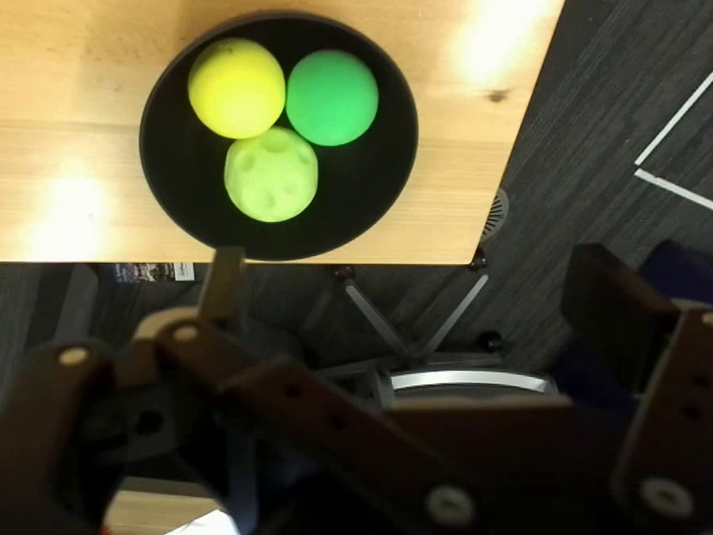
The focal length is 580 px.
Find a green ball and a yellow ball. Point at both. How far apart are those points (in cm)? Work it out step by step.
Green ball: pixel (330, 85), depth ≈ 35.2 cm
Yellow ball: pixel (235, 79), depth ≈ 34.1 cm
Gap across the image ≈ 5.6 cm
Depth gap = 35.2 - 34.1 = 1.1 cm
Distance = sqrt(gap across the image^2 + depth gap^2) = sqrt(5.6^2 + 1.1^2) = 5.7 cm
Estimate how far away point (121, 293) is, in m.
1.582
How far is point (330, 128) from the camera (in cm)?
36.3
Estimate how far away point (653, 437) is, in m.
0.077
